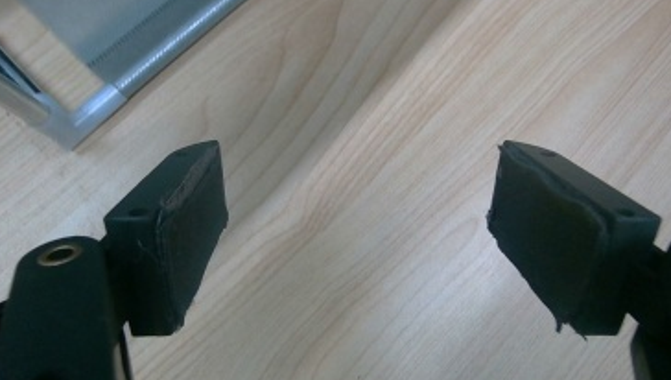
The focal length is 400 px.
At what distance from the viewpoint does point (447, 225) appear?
186 millimetres

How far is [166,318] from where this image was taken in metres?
0.08

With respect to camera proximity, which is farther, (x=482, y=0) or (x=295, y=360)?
(x=482, y=0)

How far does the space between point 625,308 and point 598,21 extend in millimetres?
201

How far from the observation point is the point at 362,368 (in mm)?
171

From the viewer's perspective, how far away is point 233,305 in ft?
0.57

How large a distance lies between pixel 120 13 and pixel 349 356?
0.654 ft

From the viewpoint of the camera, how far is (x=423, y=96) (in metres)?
0.20

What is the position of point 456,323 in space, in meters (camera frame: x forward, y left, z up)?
(0.177, -0.053, -0.058)

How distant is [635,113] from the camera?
0.20 metres

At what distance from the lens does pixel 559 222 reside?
82mm

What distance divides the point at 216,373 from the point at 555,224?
14.4 centimetres

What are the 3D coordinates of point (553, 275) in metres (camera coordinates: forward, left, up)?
(0.084, -0.046, -0.018)

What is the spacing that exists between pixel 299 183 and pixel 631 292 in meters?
0.14

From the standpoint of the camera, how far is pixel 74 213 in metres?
0.18

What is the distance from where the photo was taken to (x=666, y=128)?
0.666ft

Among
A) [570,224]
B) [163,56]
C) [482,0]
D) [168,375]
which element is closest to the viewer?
[570,224]

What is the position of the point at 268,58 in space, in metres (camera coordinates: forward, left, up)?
(0.199, 0.034, 0.066)

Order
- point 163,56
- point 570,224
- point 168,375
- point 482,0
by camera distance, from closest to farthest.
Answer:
point 570,224
point 168,375
point 163,56
point 482,0

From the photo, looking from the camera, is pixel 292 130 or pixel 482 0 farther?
pixel 482 0

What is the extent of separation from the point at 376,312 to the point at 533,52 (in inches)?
6.13
